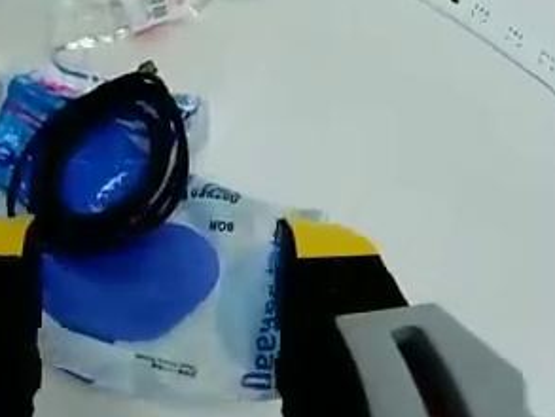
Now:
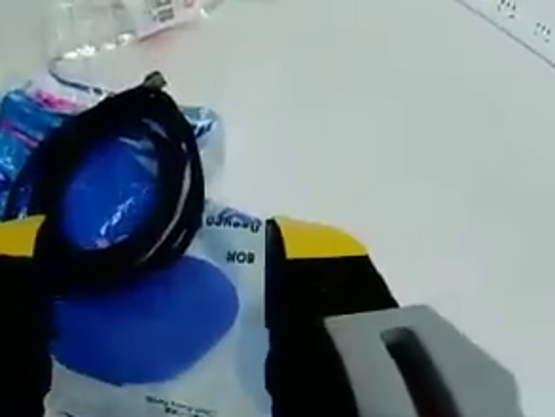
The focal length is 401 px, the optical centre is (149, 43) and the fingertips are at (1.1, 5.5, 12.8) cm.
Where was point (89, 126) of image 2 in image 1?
[87, 108]
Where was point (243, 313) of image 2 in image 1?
[224, 277]
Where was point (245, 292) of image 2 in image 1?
[226, 258]
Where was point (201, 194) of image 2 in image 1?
[186, 168]
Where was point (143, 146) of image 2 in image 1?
[136, 127]
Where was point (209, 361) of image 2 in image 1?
[192, 320]
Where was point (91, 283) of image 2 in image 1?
[85, 246]
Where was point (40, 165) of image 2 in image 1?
[42, 144]
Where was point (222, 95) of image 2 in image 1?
[211, 88]
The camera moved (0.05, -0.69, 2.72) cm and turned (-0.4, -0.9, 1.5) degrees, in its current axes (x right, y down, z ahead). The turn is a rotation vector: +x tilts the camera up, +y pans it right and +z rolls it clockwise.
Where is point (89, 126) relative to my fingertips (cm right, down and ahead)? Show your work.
In image 1: (87, 108)
Lens distortion: small
Without the rotation = (87, 108) rotated by (0.4, 0.9, -1.5) degrees = (95, 106)
Parallax in y = 106 - 126 = -20 px
Pixels from centre = 106 - 43 = 63 px
Depth = (focal length * move down - pixels from centre * move ahead) / parallax = (401 * (-0.69) - 63 * 2.72) / (-20) = (-276.69 - 171.36) / (-20) = -448.05 / (-20) = 22.4 cm
Right of the camera = (x - centre x) * depth / focal length = (89 - 149) * 22.4 / 401 = -3.4 cm
Down from the camera = (y - centre y) * depth / focal length = (126 - 43) * 22.4 / 401 = 4.6 cm
Offset = (right, down, depth) - fingertips = (-3.4, 4.6, 22.4) - (1.1, 5.5, 12.8) = (-4.5, -0.9, 9.6) cm
Would closing now pinch that exact spot? no
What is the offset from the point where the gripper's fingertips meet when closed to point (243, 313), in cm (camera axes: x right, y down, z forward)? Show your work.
In image 1: (224, 277)
Lens distortion: too large to triangulate
Estimated depth ~ 14.8 cm
Right of the camera ~ 4.3 cm
Down from the camera ~ 12.3 cm
Offset = (right, down, depth) - fingertips = (4.3, 12.3, 14.8) - (1.1, 5.5, 12.8) = (3.2, 6.8, 2.0) cm
Would closing now pinch that exact spot? no
